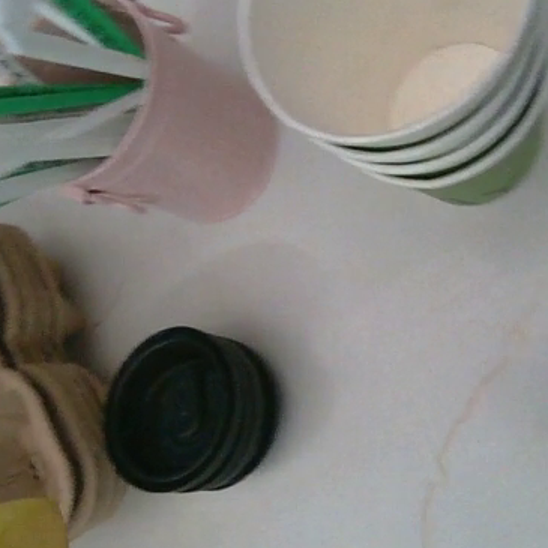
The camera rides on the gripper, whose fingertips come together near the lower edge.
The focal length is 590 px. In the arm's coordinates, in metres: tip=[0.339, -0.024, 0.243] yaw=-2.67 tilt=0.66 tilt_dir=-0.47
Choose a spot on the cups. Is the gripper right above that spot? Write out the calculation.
Cups: pixel (403, 63)
Spot straight below the gripper: (508, 405)
Offset right in the picture ≈ -0.035 m
Offset up in the picture ≈ 0.155 m
Picture right, in the arm's axes = (cos(yaw), sin(yaw)) = (cos(-2.67), sin(-2.67)) = (-0.891, -0.454)
Picture up, in the arm's axes = (-sin(yaw), cos(yaw)) = (0.454, -0.891)
Move = offset right × picture right + offset up × picture up = -0.035 × (-0.891, -0.454) + 0.155 × (0.454, -0.891) = (0.102, -0.122) m
Goal = tip + move = (0.339, -0.024) + (0.102, -0.122) = (0.441, -0.146) m
Distance to move = √(0.102² + (-0.122)²) = 0.159 m
Lined up (within 0.02 m)? 0.159 ≥ 0.02, so no
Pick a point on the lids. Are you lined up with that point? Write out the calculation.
Lids: pixel (192, 409)
Spot straight below the gripper: (508, 405)
Offset right in the picture ≈ -0.165 m
Offset up in the picture ≈ -0.006 m
Picture right, in the arm's axes = (cos(yaw), sin(yaw)) = (cos(-2.67), sin(-2.67)) = (-0.891, -0.454)
Picture up, in the arm's axes = (-sin(yaw), cos(yaw)) = (0.454, -0.891)
Move = offset right × picture right + offset up × picture up = -0.165 × (-0.891, -0.454) + (-0.006) × (0.454, -0.891) = (0.144, 0.080) m
Goal = tip + move = (0.339, -0.024) + (0.144, 0.080) = (0.483, 0.056) m
Distance to move = √(0.144² + 0.080²) = 0.165 m
Lined up (within 0.02 m)? 0.165 ≥ 0.02, so no
